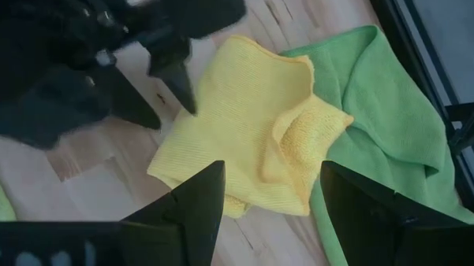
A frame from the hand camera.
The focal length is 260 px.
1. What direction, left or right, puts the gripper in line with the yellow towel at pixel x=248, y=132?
Left
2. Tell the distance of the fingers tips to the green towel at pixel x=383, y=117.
0.260 m
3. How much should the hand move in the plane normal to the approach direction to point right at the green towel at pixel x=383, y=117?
0.154 m right; 0.045 m down
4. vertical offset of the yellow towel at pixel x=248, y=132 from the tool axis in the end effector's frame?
0.034 m down
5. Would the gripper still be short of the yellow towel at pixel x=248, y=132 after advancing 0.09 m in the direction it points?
Yes
